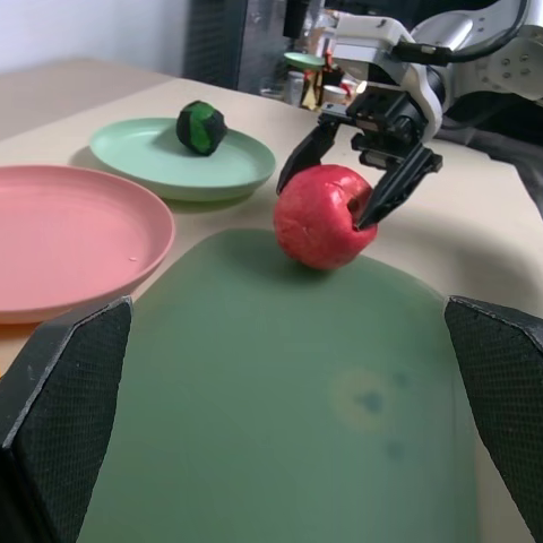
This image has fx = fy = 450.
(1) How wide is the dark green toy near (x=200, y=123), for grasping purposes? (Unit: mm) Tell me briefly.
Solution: Measured across, the dark green toy near (x=200, y=123) comes to 51 mm.
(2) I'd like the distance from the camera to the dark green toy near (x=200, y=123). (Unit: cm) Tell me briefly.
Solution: The distance from the camera to the dark green toy near (x=200, y=123) is 48.2 cm.
